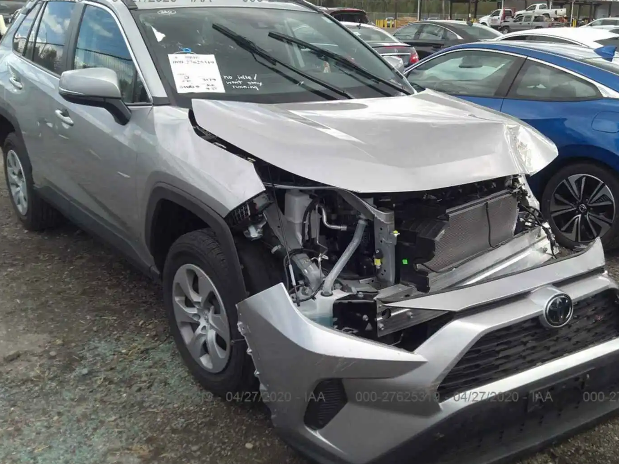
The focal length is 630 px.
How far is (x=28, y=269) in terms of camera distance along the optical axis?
4635mm

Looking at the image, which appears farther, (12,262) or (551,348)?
(12,262)

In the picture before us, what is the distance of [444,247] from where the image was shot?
2.64 metres

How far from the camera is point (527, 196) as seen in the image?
3187 mm

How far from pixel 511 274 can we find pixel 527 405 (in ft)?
1.68

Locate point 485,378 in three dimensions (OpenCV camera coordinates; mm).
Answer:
(628, 521, 2212)

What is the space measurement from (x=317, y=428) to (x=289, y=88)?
6.06 feet

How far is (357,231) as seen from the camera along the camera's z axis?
252 centimetres

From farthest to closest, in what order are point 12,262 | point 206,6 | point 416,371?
1. point 12,262
2. point 206,6
3. point 416,371

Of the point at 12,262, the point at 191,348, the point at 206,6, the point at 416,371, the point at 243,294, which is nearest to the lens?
the point at 416,371

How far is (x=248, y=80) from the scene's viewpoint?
336 cm

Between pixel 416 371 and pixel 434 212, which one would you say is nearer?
pixel 416 371

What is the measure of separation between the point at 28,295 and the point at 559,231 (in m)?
3.88

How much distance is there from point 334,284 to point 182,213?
0.99m

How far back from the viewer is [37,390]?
3182mm

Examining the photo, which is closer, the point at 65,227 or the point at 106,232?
the point at 106,232

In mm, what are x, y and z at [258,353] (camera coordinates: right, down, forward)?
(-188, 453, 2370)

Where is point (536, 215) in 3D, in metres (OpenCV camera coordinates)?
(1.15, -0.08, 3.15)

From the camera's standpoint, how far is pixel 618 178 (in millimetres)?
4502

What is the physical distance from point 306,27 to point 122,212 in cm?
164

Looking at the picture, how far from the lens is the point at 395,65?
446cm

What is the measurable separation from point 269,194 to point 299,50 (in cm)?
149

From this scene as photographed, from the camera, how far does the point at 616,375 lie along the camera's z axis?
249 cm
